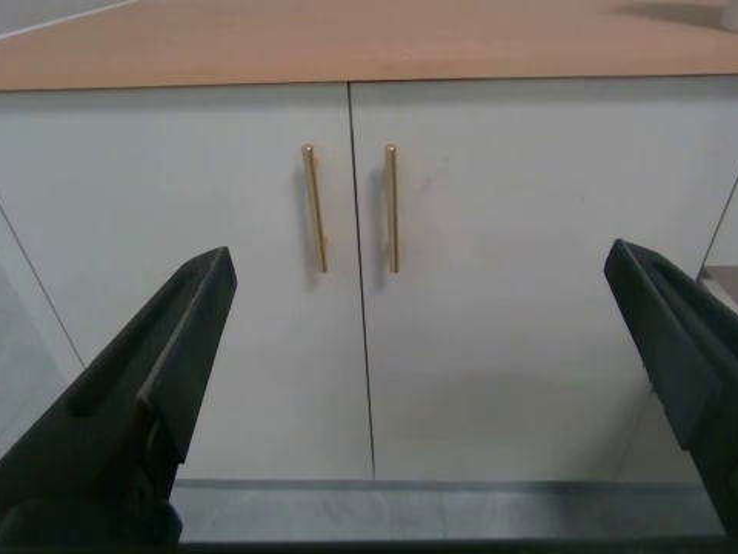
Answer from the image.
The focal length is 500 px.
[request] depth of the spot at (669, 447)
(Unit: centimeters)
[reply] I'd estimate 70.7 centimeters.
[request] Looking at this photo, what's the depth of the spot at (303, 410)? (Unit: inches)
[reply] Close to 26.8 inches.
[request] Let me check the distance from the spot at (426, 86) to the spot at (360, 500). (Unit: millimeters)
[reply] About 671 millimeters, straight-line.
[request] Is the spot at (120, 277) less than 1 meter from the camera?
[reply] Yes
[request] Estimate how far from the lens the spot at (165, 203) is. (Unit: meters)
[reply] Roughly 0.498 meters.
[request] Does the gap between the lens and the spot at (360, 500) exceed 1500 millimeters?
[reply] No
